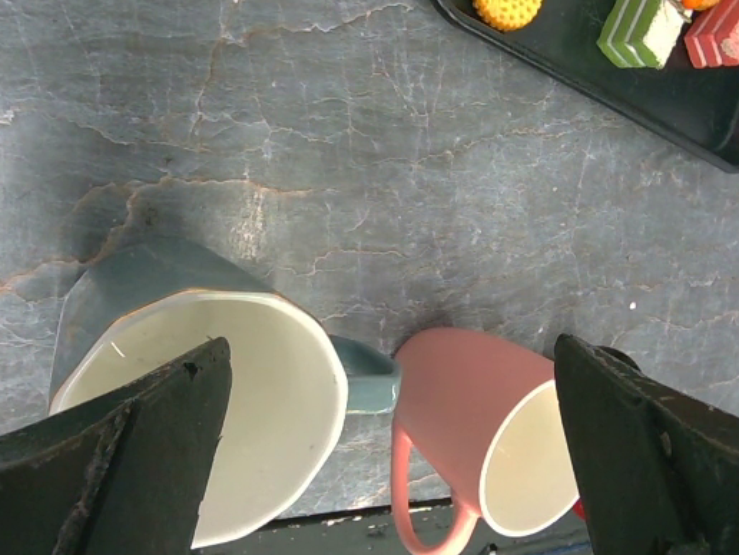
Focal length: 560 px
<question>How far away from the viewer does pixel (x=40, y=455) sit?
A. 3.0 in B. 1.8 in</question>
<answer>A</answer>
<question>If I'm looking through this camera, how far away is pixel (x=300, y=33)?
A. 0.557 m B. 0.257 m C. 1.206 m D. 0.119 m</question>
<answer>B</answer>
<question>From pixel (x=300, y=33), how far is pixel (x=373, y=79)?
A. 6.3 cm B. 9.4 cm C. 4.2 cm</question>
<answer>C</answer>
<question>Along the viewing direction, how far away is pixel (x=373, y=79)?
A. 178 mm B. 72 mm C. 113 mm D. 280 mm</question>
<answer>D</answer>
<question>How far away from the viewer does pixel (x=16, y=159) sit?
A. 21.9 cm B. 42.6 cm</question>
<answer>A</answer>
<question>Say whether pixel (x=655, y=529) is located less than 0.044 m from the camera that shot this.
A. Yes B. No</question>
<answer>B</answer>
